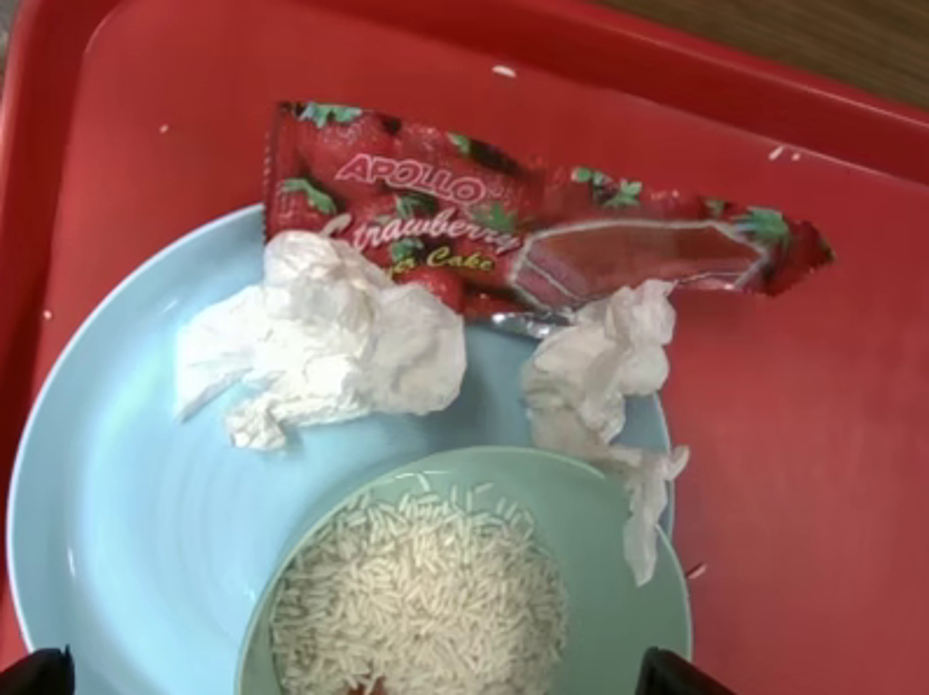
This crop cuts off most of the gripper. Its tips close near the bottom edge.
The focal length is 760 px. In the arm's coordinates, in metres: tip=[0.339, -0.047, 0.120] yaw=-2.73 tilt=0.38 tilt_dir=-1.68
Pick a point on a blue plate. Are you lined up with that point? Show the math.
Blue plate: at (117, 537)
Spot straight below the gripper: (272, 483)
Gap right in the picture ≈ -0.042 m
Gap up in the picture ≈ -0.014 m
Picture right, in the arm's axes = (cos(yaw), sin(yaw)) = (cos(-2.73), sin(-2.73)) = (-0.916, -0.400)
Picture up, in the arm's axes = (-sin(yaw), cos(yaw)) = (0.400, -0.916)
Move = gap right × picture right + gap up × picture up = -0.042 × (-0.916, -0.400) + (-0.014) × (0.400, -0.916) = (0.033, 0.030) m
Goal = tip + move = (0.339, -0.047) + (0.033, 0.030) = (0.372, -0.017) m
Length of the move = √(0.033² + 0.030²) = 0.045 m
Lined up (within 0.02 m)? 0.045 ≥ 0.02, so no
